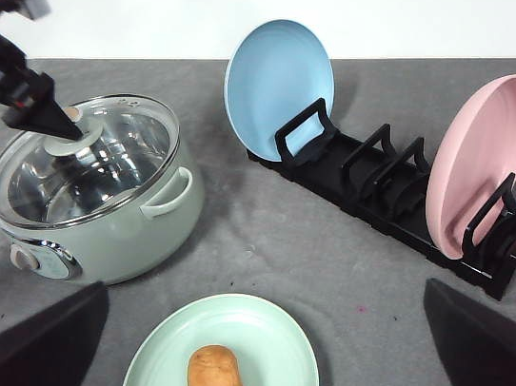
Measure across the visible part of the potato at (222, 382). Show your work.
Actual size ≈ 5.2 cm
Opposite edges: (188, 382), (242, 382)
Size in the image = 242 - 188 = 54 px
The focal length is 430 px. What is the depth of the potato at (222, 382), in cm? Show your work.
Depth = focal length × actual size / size in the image = 430 × 5.2 / 54 = 41.4 cm
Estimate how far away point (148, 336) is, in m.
0.506
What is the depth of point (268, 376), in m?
0.446
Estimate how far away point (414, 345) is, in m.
0.454
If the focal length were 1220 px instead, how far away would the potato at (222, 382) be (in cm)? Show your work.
Depth = focal length × actual size / size in the image = 1220 × 5.2 / 54 = 117.5 cm
